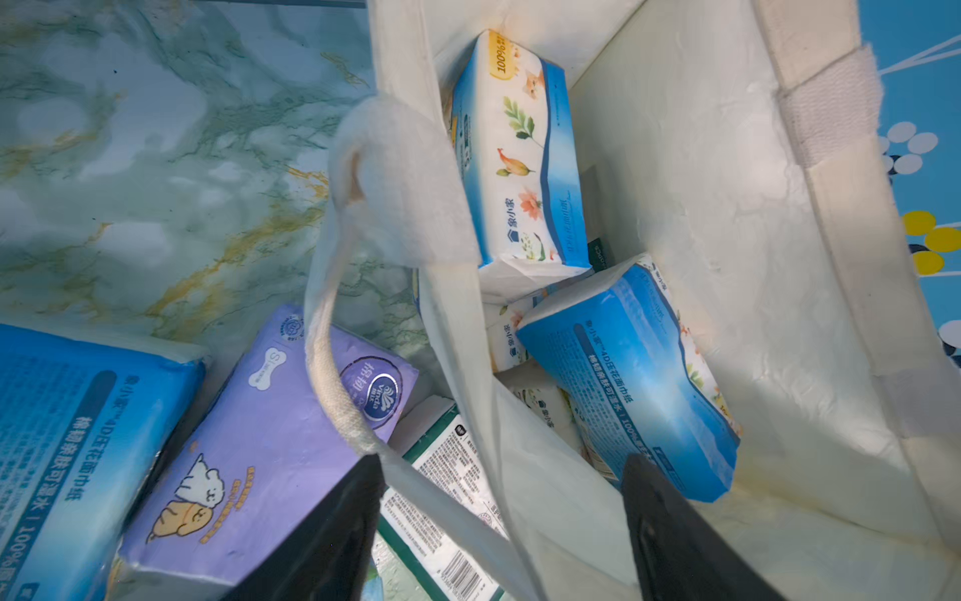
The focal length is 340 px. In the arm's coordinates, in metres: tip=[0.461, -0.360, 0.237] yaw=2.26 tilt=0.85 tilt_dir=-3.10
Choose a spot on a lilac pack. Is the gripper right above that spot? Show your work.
Lilac pack: pixel (265, 456)
Spot straight below the gripper: (488, 468)
Offset right in the picture: about -0.051 m
Offset up in the picture: about -0.021 m (measured in the arm's xy plane; from this camera angle, the point appears above the landing spot)
Picture right, in the arm's axes = (cos(yaw), sin(yaw)) = (cos(2.26), sin(2.26)) = (-0.636, 0.772)
Picture up, in the arm's axes = (-sin(yaw), cos(yaw)) = (-0.772, -0.636)
Move = offset right * picture right + offset up * picture up = -0.051 * (-0.636, 0.772) + (-0.021) * (-0.772, -0.636) = (0.049, -0.026) m
Target = tip + move = (0.461, -0.360) + (0.049, -0.026) = (0.510, -0.386) m
Length of the move = sqrt(0.049^2 + (-0.026)^2) = 0.055 m
Lined up (within 0.02 m)? 0.055 >= 0.02, so no
